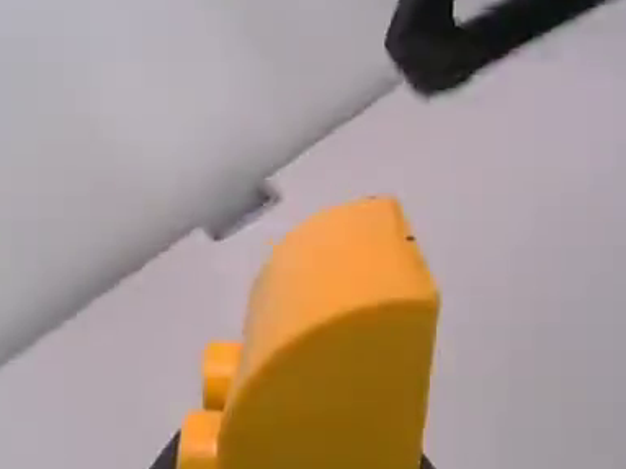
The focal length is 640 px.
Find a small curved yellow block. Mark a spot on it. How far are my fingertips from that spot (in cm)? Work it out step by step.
Where the fingertips would meet: at (290, 456), depth ≈ 9.5 cm
Small curved yellow block: at (326, 407), depth ≈ 5.8 cm
Forward = object depth - fingertip depth = 5.8 - 9.5 = -3.7 cm
Right of the fingertips ≈ 0.3 cm
Down from the fingertips ≈ -1.8 cm
Total distance = sqrt(forward^2 + right^2 + down^2) = sqrt((-3.7)^2 + 0.3^2 + (-1.8)^2) = 4.1 cm
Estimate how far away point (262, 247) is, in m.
0.484
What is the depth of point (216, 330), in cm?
44.0
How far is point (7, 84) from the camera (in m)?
0.410
